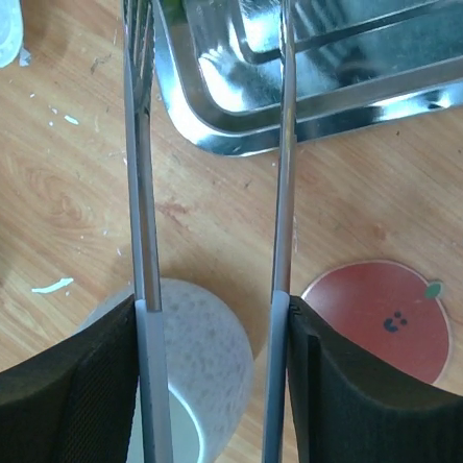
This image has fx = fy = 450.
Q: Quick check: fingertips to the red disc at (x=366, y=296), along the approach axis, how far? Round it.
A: 5 cm.
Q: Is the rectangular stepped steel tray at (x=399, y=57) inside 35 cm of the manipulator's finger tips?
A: Yes.
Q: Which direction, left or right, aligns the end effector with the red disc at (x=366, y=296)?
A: Right.
